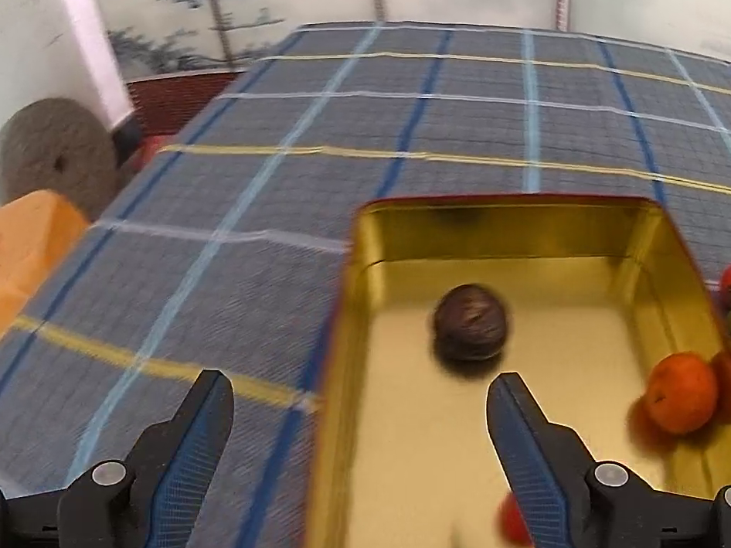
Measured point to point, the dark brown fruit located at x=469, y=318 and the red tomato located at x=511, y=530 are 10.1 cm apart.
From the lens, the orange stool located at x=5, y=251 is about 62.8 cm away.
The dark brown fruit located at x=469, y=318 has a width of 3.6 cm.
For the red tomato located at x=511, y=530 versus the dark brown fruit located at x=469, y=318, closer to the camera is the red tomato.
